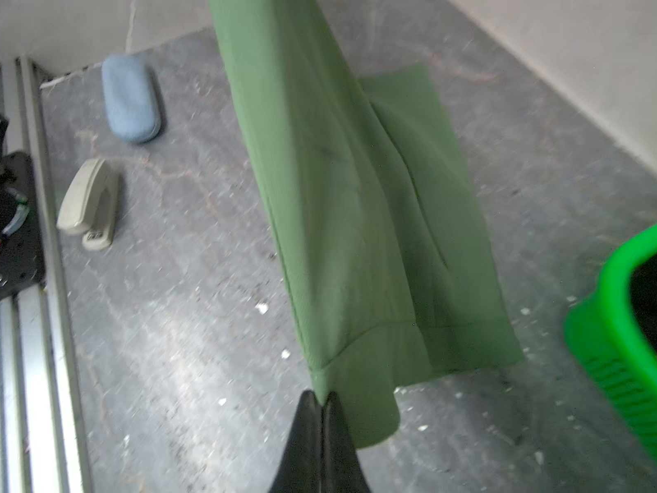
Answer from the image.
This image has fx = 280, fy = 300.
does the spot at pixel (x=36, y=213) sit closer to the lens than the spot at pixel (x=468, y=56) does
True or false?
true
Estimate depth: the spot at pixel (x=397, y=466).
0.25 meters or so.
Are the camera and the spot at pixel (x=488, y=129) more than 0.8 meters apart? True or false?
false
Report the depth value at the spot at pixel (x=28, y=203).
That's 0.34 meters.
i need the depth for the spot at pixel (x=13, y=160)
Somewhere near 0.36 meters.
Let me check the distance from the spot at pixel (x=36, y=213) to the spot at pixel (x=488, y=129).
approx 0.60 meters
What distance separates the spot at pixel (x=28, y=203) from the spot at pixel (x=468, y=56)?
I get 0.65 meters.
